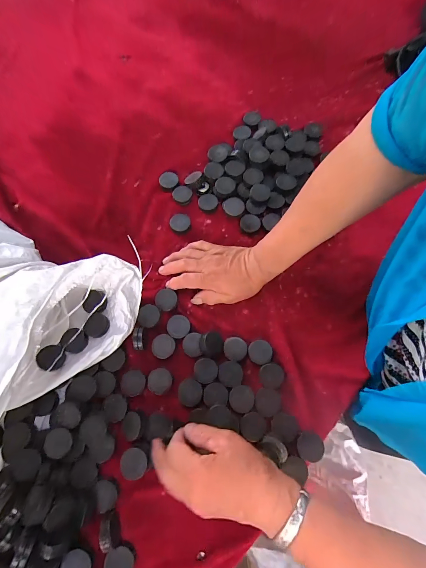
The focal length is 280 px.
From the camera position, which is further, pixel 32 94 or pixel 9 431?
pixel 32 94

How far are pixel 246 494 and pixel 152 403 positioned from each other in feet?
0.52

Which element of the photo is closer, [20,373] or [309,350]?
[20,373]

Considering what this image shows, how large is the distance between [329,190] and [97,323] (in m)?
0.34

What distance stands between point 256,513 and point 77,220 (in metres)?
0.48

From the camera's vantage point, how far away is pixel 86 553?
30.7 centimetres

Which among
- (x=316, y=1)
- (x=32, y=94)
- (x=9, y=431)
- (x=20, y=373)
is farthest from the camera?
(x=316, y=1)

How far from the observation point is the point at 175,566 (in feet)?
1.04

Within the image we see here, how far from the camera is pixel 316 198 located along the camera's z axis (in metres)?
0.32

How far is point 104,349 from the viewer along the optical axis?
0.38 metres

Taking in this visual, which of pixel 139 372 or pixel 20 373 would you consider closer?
pixel 20 373

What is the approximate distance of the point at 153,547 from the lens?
1.055ft

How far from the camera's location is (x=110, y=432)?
34.7cm

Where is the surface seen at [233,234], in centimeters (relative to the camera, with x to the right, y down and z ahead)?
(3.4, -8.2, 46.4)

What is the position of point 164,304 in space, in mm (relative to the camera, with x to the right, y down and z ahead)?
(-71, 30, 412)

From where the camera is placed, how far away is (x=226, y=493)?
257mm

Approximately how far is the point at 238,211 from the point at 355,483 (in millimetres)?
617

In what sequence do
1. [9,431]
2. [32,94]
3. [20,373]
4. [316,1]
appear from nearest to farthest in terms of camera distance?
[20,373]
[9,431]
[32,94]
[316,1]

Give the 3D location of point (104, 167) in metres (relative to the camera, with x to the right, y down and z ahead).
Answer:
(-0.189, -0.203, 0.488)

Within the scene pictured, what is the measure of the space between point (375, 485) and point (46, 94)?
1.46 meters

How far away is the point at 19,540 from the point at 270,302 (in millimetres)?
397

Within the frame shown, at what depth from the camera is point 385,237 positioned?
1.365 feet

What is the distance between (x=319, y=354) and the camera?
0.40m
